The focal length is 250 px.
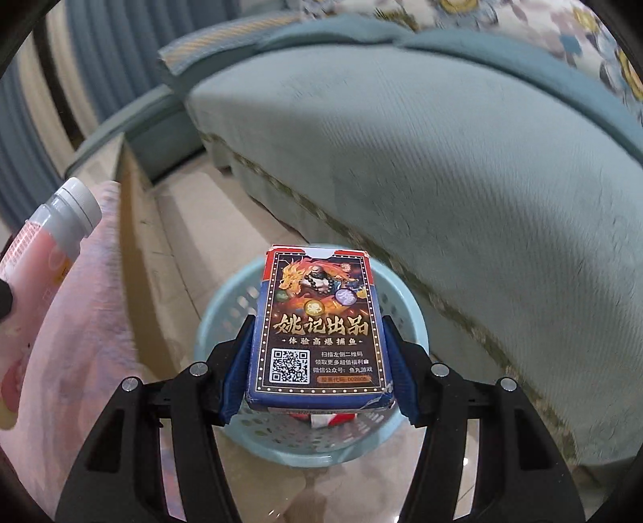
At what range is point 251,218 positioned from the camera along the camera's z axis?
772mm

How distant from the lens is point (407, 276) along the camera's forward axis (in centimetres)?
35.4

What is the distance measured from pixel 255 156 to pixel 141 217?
35.6 cm

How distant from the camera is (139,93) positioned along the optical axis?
126.6 cm

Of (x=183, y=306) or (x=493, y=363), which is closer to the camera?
(x=493, y=363)

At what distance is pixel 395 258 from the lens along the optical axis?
0.351 meters

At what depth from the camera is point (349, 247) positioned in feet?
1.475

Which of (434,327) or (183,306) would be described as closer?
(434,327)

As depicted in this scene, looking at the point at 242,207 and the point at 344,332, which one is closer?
the point at 344,332

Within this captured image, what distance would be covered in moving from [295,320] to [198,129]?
3.493ft

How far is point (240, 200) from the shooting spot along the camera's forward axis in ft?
2.740

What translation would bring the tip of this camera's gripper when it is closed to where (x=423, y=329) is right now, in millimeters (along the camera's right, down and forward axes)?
(112, 38, 122)

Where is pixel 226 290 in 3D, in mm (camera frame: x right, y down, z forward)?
(-127, 39, 316)

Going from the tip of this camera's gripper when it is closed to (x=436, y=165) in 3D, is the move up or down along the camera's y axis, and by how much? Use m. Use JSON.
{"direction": "up", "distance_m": 0.124}

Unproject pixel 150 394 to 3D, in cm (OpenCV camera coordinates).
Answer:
(-6.4, 4.9, 6.6)

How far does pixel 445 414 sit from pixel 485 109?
0.307 metres

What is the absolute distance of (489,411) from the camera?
63 millimetres

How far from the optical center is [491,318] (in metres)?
0.246

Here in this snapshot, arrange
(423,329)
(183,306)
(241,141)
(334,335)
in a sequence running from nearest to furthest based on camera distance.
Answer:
(334,335) → (423,329) → (183,306) → (241,141)

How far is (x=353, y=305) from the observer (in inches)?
4.97

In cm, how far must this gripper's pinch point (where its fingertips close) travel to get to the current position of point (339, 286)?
2.5

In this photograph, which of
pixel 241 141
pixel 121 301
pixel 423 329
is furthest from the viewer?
pixel 241 141

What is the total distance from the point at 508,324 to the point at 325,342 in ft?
0.816

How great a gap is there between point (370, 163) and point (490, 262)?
16.7 centimetres

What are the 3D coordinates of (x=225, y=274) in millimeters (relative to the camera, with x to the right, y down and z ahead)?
(-271, 34, 666)

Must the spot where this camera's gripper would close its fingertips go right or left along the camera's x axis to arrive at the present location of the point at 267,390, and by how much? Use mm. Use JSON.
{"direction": "left", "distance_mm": 23}

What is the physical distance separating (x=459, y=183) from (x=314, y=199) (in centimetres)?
28.2
